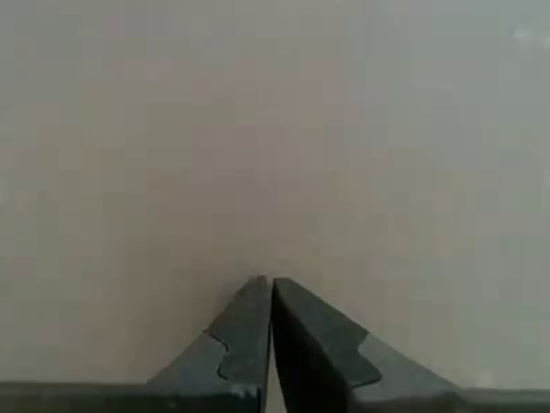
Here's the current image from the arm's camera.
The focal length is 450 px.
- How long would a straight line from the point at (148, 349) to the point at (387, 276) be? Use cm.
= 6.1
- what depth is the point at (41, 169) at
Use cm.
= 9.9
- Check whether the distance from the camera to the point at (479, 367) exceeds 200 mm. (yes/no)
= no
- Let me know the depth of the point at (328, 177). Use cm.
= 11.5
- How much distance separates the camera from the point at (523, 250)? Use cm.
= 12.3
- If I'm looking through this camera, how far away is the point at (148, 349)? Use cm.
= 9.9
